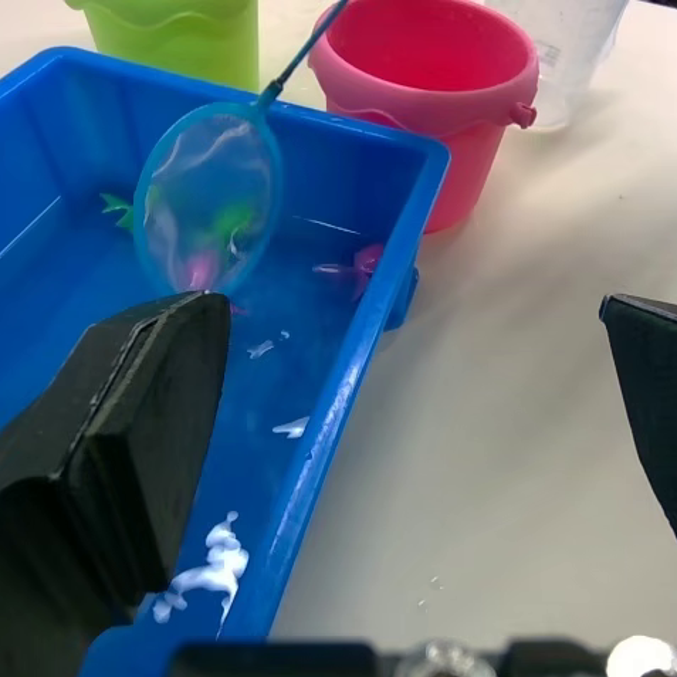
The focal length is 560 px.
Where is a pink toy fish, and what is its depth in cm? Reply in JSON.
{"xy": [362, 259], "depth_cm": 28.2}
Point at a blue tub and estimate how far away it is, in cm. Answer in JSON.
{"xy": [31, 263], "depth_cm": 26.9}
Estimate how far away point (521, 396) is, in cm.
26.8
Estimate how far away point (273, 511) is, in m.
0.149
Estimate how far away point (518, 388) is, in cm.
27.0
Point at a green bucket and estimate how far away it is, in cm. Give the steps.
Pixel: (202, 39)
Edges: (97, 45), (257, 45)
Span in pixels = 257 - 97 = 160 px
Real span ≈ 9.5 cm
Distance = focal length × real span / span in pixels = 560 × 9.5 / 160 = 33.2 cm
